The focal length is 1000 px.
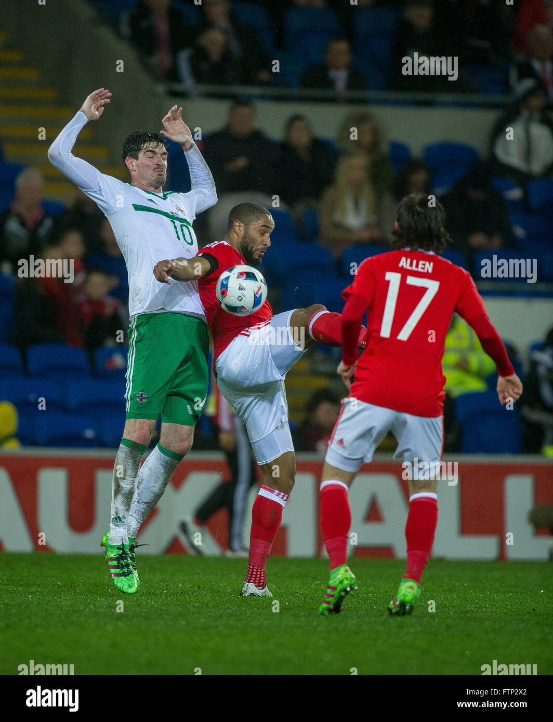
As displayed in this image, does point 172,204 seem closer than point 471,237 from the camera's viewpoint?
Yes

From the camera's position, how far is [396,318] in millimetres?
4223

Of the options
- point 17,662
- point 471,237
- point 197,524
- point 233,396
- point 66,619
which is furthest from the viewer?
point 471,237

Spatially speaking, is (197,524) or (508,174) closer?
(197,524)

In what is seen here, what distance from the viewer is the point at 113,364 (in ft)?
31.5

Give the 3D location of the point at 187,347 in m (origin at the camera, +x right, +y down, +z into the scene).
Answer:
(-0.48, -0.07, 5.37)

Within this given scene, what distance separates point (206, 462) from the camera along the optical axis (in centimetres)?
873

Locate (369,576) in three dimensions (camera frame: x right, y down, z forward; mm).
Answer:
(615, 1431, 6660)

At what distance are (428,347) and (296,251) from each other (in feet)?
18.8

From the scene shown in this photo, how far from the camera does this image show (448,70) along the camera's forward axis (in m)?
12.8

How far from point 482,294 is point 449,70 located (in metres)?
3.66

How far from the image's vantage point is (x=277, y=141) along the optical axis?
10836mm

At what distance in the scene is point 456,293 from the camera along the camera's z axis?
426 centimetres

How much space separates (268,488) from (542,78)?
899cm

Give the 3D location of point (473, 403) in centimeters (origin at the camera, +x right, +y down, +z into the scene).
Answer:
(194, 42, 991)

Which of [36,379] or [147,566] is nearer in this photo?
[147,566]

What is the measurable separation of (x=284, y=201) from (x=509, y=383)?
20.5 feet

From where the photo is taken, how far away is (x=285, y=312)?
5164 mm

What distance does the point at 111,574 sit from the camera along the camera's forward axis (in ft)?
17.0

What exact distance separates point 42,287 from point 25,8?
190 inches

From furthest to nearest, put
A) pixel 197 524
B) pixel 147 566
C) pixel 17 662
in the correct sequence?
pixel 197 524 > pixel 147 566 > pixel 17 662

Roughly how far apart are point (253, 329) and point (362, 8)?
29.8ft

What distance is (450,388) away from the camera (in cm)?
1003
